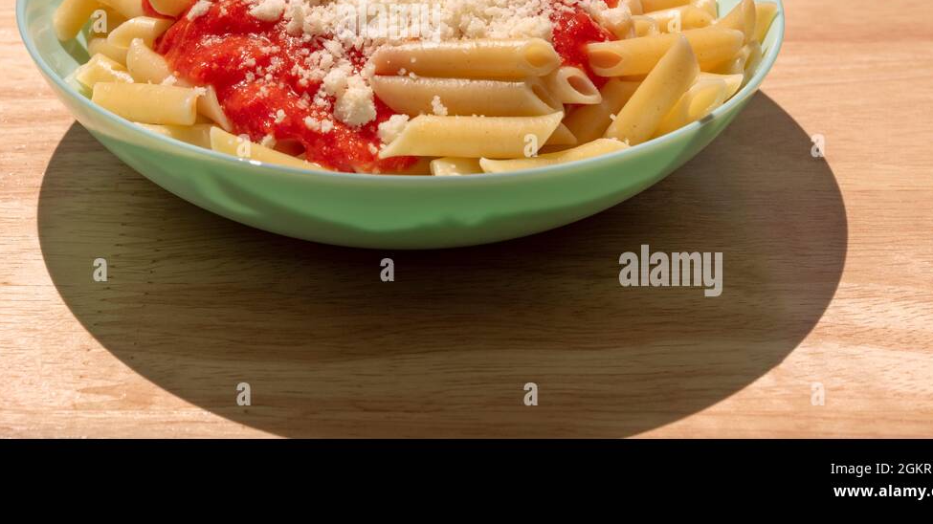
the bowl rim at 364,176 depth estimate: 485 millimetres.
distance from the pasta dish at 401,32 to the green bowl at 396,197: 79 millimetres.
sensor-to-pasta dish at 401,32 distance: 555 millimetres.
